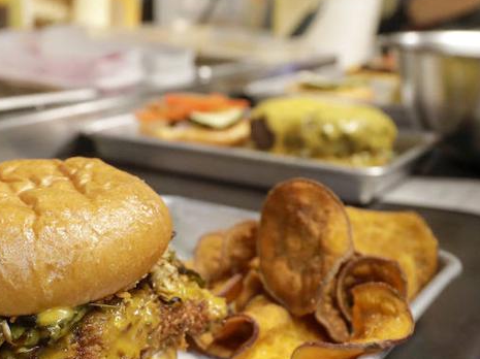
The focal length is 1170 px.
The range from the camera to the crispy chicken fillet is 45.7 cm.
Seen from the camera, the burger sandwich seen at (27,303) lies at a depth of 44.8 cm.
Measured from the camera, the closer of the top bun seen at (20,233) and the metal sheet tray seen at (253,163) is the top bun.
